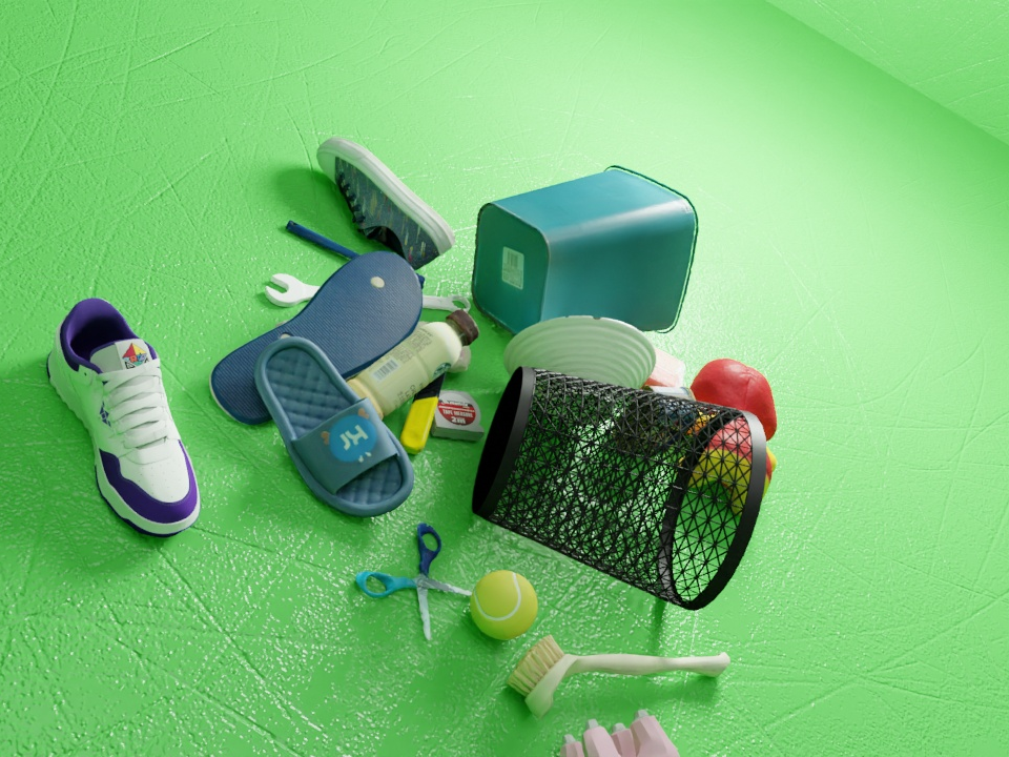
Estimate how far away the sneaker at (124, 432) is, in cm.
88.9
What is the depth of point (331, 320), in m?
1.046
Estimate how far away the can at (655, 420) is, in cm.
117.0
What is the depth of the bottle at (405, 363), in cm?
105.8
